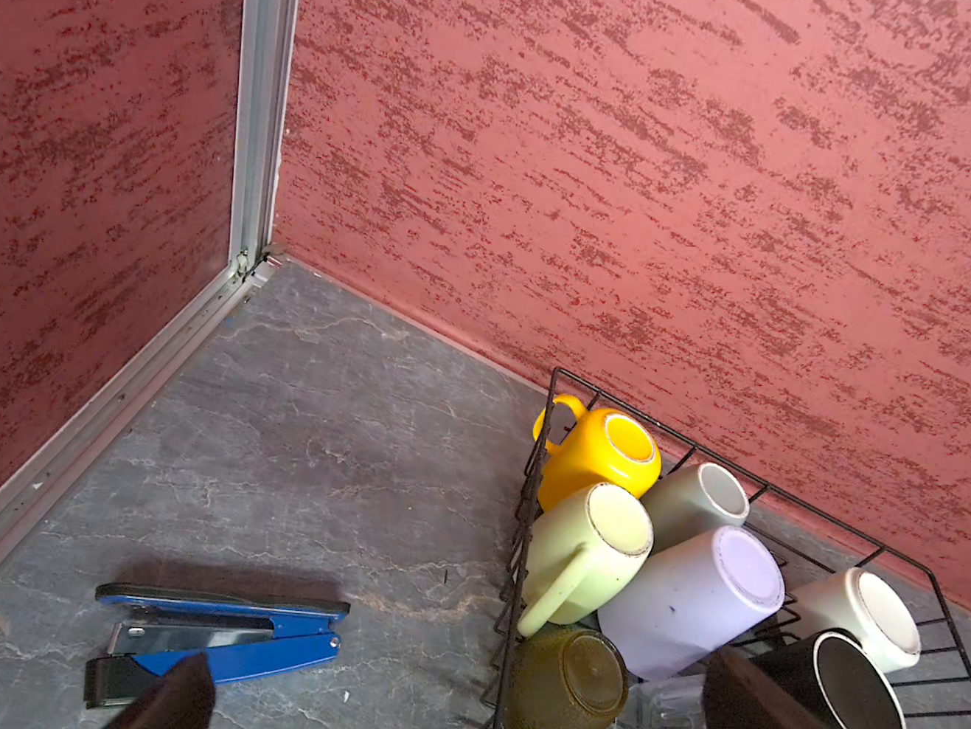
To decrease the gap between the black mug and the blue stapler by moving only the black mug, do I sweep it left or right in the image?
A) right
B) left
B
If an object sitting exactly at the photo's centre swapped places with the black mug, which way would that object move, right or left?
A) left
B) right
B
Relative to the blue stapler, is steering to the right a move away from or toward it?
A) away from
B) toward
A
